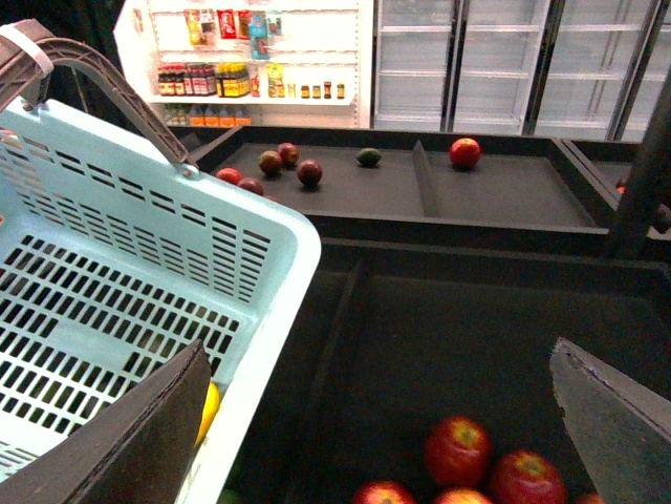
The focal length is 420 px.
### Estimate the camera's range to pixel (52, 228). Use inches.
Approximately 18.5 in.

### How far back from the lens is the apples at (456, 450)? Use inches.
Approximately 19.3 in.

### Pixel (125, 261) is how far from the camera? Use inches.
Approximately 18.7 in.

